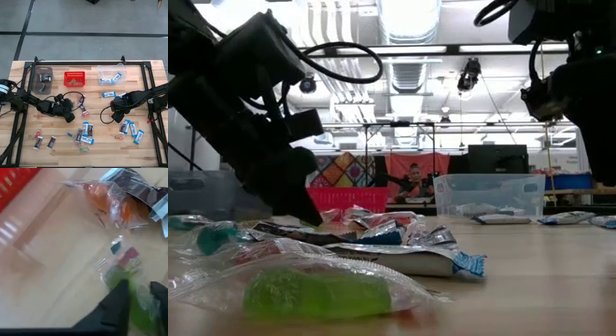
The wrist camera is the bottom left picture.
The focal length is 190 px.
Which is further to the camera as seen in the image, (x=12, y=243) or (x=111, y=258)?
(x=12, y=243)

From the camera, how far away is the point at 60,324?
118mm

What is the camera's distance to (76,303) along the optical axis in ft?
0.395

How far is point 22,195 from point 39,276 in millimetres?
83

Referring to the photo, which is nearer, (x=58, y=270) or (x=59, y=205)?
(x=58, y=270)

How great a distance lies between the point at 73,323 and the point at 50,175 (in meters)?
0.134

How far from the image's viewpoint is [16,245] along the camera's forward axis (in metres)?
0.157

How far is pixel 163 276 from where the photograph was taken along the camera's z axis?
108 millimetres

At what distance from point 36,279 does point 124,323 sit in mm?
86

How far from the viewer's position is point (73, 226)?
0.148 metres

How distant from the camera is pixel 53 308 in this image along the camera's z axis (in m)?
0.124

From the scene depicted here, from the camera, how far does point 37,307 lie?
12.9 cm

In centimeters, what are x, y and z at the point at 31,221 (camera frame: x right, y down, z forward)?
(-4.1, -2.5, 16.3)

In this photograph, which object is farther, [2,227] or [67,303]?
[2,227]

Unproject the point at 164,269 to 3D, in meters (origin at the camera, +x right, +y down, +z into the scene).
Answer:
(0.050, 0.011, 0.110)

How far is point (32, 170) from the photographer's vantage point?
0.602ft

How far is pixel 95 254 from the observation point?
13.1cm

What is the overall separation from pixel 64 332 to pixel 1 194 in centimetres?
16.0

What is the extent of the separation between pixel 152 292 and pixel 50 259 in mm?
79

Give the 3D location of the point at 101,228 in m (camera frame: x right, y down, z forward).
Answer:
(0.013, -0.017, 0.138)

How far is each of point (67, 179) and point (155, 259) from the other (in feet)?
0.355
